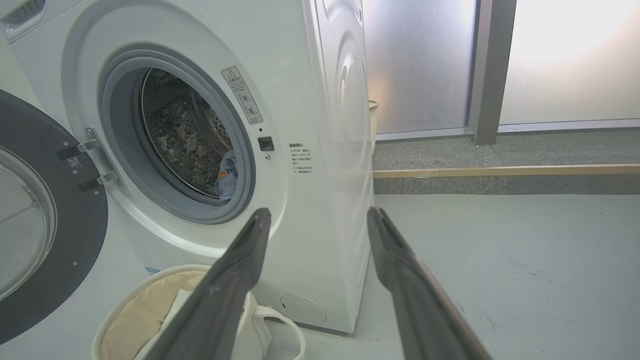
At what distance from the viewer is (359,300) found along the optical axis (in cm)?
63.5

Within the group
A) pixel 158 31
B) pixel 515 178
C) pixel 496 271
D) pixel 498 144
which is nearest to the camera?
pixel 158 31

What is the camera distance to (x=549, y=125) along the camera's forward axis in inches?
41.06

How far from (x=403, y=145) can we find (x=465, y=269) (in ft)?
2.268

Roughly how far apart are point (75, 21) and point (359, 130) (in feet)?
1.737

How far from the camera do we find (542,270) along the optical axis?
633 mm

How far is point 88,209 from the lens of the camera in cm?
51.3

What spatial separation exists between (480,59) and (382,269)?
4.093 feet

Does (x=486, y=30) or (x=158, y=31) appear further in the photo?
(x=486, y=30)

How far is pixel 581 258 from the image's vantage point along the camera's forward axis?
2.095 ft

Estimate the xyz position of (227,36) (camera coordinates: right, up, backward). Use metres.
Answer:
(-0.115, 0.184, -0.314)

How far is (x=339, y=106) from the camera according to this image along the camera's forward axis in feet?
1.354

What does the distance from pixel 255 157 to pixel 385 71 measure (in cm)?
97.7

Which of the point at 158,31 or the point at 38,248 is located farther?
the point at 38,248

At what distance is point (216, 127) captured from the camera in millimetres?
833

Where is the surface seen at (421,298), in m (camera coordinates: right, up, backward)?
(0.029, -0.032, -0.067)

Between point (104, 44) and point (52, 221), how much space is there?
1.147 feet

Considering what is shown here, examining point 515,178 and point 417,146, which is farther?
point 417,146

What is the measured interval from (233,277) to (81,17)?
52.1 cm

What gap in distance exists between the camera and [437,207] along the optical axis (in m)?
0.948

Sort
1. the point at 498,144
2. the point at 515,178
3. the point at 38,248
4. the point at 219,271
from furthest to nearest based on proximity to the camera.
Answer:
the point at 498,144
the point at 515,178
the point at 38,248
the point at 219,271

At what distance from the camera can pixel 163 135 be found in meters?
0.716

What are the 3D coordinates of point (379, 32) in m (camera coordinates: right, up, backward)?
(0.278, 0.656, -1.085)
